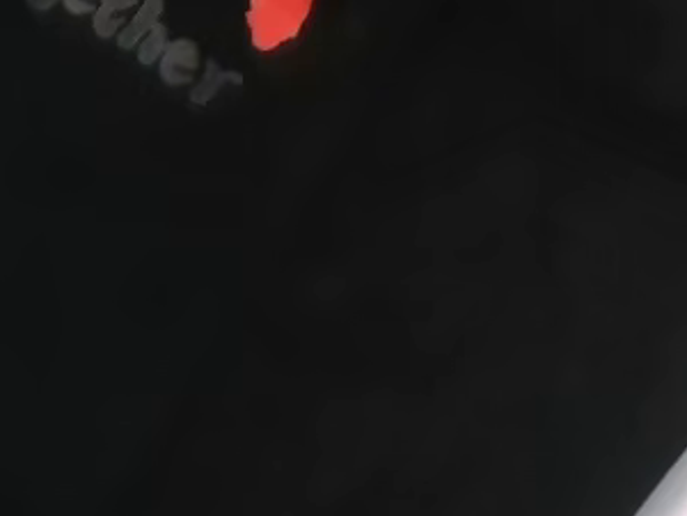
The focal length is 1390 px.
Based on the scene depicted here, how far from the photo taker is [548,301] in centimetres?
26.4

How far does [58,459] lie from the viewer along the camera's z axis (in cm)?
29.6

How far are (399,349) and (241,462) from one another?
41mm

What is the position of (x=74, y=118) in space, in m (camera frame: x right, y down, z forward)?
(-0.055, -0.029, 0.288)

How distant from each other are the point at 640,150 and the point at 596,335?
36 millimetres

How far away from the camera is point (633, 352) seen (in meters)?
0.26

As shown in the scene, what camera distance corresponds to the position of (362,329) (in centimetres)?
27.6

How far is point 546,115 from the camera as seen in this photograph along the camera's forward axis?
0.26 metres

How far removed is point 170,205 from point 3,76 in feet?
0.15

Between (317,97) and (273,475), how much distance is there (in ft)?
0.25

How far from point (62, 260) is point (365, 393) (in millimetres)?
69

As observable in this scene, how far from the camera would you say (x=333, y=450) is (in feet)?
0.92

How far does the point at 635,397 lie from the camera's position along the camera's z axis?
10.30 inches

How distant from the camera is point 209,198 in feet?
0.92

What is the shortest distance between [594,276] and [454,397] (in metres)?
0.04

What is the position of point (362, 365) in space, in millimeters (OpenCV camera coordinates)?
(4, 21, 276)

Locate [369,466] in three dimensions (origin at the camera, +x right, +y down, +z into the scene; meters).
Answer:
(0.005, 0.041, 0.278)

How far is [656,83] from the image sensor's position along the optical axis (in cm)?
25.4
